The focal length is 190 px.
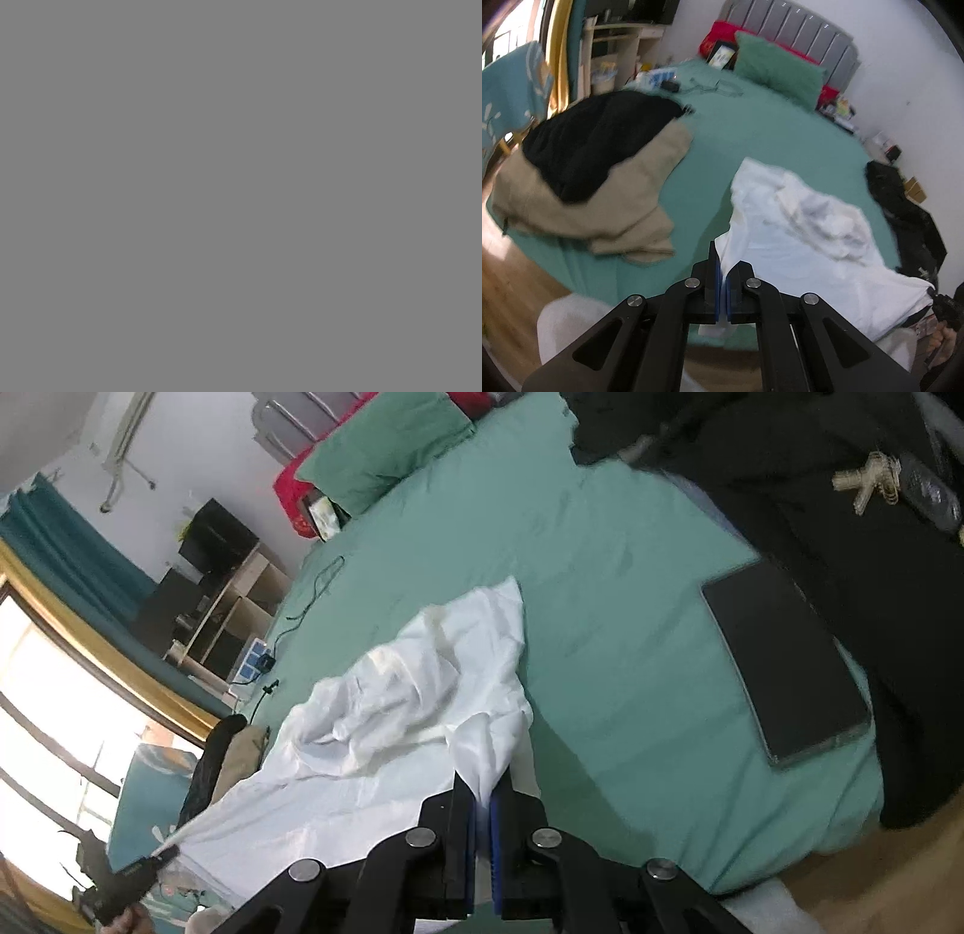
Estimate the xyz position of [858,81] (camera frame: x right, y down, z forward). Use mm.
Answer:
(1480, -1255, 1294)

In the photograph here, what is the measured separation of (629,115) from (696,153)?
173 millimetres

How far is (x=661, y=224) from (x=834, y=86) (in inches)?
80.13

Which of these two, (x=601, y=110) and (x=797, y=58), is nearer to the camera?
(x=601, y=110)

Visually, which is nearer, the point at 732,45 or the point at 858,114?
the point at 732,45

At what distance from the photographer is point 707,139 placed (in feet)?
1.458

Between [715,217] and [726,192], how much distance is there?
6.7 cm

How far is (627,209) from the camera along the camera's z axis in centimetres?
20.7

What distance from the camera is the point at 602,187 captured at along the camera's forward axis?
0.190 meters

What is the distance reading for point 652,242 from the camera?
229 mm

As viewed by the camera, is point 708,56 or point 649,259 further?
point 708,56

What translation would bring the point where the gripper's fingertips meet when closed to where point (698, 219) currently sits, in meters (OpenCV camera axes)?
(-0.036, 0.000, 0.166)

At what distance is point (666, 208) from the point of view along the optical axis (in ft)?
0.947

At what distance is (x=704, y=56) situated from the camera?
108.8 cm

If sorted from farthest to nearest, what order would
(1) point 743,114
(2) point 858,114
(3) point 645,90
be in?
(2) point 858,114 → (1) point 743,114 → (3) point 645,90

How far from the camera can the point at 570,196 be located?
0.513 ft

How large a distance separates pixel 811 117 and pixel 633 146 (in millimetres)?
1084

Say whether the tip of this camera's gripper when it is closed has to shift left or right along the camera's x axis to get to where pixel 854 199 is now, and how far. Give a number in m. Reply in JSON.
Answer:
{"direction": "right", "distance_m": 0.460}

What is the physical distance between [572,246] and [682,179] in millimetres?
226

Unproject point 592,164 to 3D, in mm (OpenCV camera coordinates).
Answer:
(-154, -40, 182)

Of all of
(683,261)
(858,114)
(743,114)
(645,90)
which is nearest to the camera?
(683,261)

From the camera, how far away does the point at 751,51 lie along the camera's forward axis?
931mm

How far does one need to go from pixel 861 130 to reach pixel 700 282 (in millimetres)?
2538

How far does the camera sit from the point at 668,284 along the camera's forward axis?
0.217 m

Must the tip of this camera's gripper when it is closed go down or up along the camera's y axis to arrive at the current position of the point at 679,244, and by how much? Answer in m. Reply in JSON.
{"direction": "down", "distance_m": 0.033}

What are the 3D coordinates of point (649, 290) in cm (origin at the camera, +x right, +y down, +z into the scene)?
(-9.0, 11.8, 20.3)

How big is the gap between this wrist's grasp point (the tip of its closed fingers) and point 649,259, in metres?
0.141
